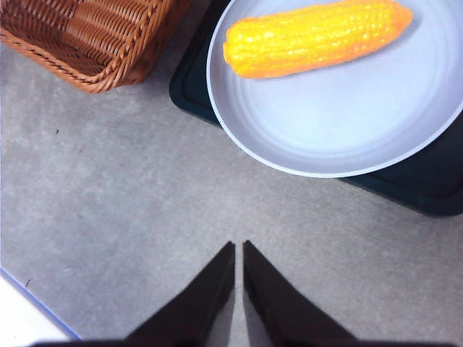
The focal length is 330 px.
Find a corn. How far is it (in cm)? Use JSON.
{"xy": [318, 37], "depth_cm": 23.7}
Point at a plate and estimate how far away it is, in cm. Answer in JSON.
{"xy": [340, 122], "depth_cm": 25.5}
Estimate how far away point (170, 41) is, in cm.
33.6
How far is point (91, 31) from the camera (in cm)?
36.2
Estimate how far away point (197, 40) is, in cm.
32.1
